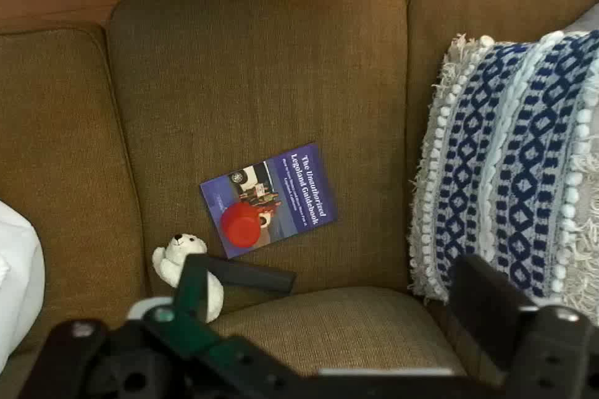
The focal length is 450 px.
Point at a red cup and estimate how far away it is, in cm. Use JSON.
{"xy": [240, 224], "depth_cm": 82.0}
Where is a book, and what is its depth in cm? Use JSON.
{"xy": [270, 202], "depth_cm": 85.5}
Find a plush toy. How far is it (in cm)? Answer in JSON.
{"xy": [185, 244], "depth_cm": 81.3}
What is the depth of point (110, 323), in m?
0.877
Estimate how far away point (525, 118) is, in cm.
62.6
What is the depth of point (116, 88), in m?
0.816
